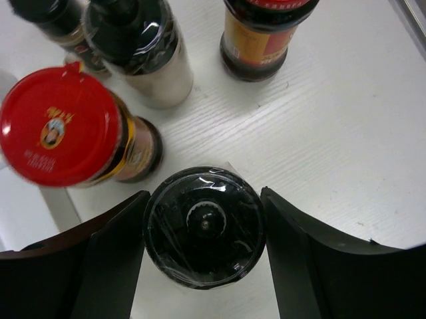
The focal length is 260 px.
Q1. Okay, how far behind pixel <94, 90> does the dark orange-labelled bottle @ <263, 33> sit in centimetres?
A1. roughly 3.8 centimetres

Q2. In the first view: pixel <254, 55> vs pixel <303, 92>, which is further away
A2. pixel <303, 92>

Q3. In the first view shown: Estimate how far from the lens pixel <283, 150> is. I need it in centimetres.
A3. roughly 26.9 centimetres

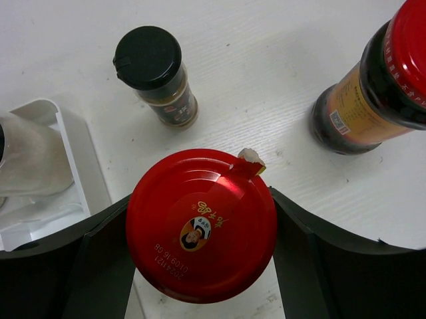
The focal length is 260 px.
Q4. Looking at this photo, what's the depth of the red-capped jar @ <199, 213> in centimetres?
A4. roughly 10.4 centimetres

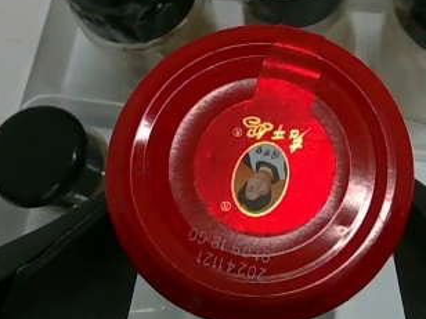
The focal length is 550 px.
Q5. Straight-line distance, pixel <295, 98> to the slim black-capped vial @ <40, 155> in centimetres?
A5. roughly 13.7 centimetres

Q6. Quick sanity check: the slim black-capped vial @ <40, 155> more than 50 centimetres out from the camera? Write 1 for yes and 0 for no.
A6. 0

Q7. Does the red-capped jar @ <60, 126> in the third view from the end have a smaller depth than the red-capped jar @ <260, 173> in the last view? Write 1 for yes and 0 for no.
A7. 0

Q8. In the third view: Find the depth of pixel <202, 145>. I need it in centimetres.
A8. roughly 11.2 centimetres

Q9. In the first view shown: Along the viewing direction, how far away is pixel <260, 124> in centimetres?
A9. roughly 27.1 centimetres

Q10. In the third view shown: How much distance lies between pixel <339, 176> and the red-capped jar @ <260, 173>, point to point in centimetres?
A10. roughly 1.6 centimetres

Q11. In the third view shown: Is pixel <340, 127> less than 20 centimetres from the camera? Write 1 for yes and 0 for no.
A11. 1

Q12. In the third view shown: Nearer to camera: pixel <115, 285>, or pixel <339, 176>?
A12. pixel <339, 176>

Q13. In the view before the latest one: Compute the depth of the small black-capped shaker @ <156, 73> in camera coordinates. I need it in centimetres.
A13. roughly 15.3 centimetres

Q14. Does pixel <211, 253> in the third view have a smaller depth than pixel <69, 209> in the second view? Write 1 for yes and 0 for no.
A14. 1

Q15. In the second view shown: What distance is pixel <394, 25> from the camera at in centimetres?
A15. roughly 11.9 centimetres

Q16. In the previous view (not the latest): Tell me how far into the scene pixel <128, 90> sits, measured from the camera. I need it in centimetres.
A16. roughly 26.4 centimetres

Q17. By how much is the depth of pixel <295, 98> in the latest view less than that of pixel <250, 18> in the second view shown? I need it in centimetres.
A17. 15.5 centimetres

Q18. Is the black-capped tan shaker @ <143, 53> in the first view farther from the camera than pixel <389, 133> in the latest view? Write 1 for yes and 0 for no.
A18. 1

